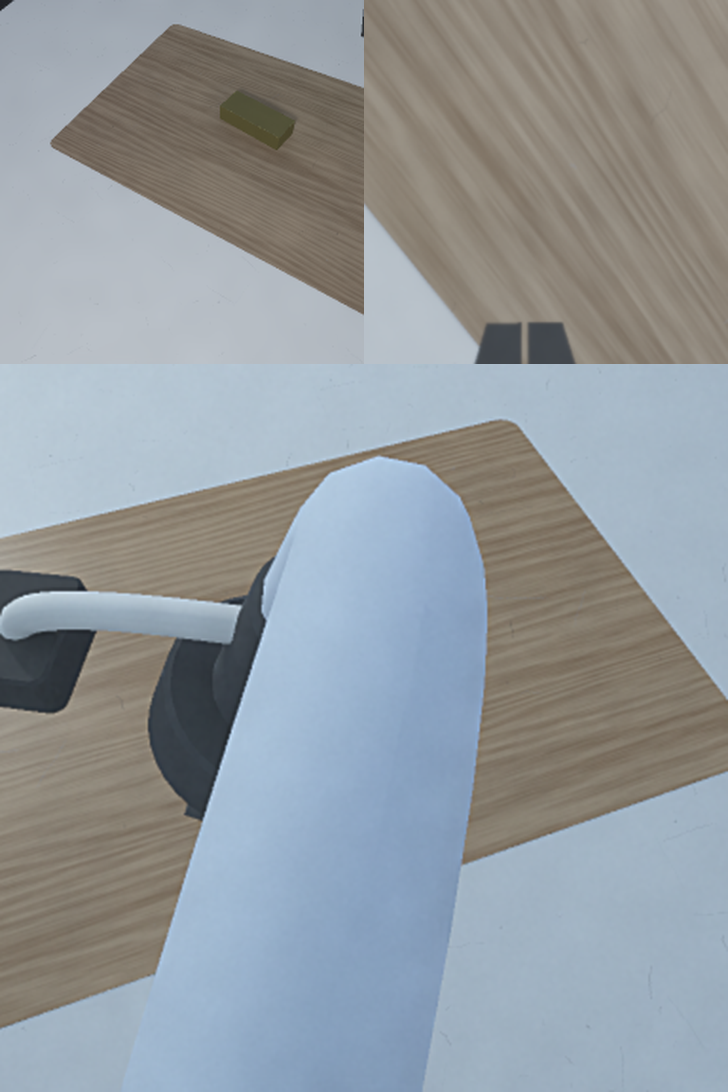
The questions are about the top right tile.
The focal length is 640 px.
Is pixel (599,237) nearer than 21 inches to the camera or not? yes
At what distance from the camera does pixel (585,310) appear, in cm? 24.3 centimeters
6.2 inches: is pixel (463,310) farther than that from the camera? yes
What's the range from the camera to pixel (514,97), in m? 0.226 meters
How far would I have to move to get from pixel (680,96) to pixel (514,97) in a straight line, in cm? 6.2 centimeters
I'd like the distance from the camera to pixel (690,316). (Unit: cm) 25.3 centimeters
